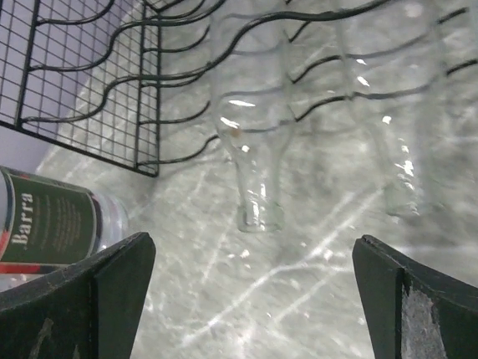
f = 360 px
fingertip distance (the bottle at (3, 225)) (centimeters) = 20.7
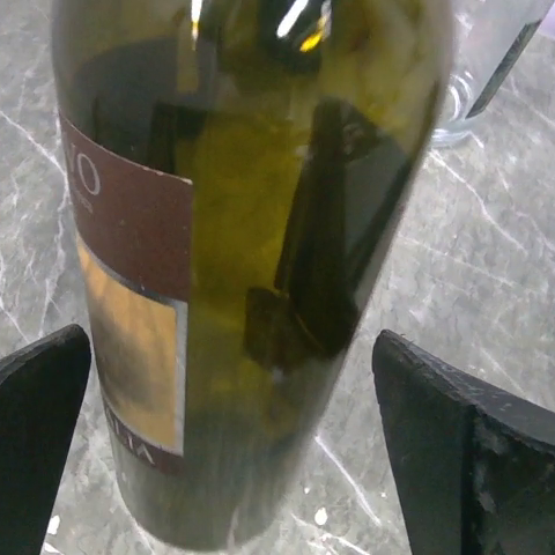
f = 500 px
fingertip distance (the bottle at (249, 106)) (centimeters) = 8.7
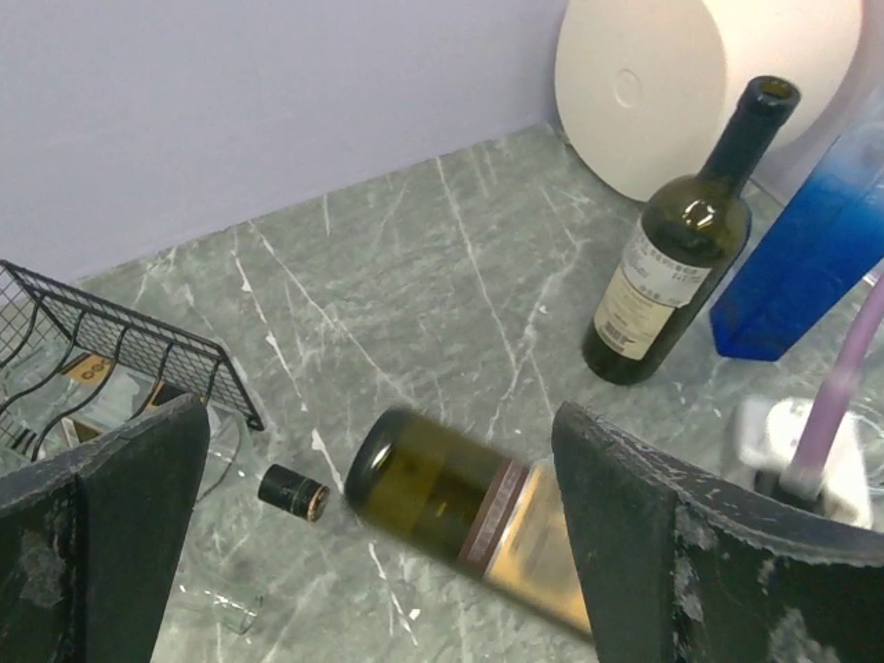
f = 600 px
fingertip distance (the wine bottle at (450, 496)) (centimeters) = 17.4
